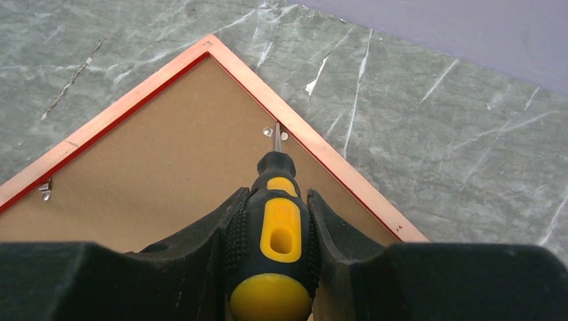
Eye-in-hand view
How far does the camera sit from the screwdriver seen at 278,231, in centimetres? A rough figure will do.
10
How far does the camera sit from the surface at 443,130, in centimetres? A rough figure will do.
27
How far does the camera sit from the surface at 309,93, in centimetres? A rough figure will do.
28
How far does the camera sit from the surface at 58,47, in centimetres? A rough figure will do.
30
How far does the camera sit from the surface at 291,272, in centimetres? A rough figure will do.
9
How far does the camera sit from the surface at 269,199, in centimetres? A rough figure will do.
11
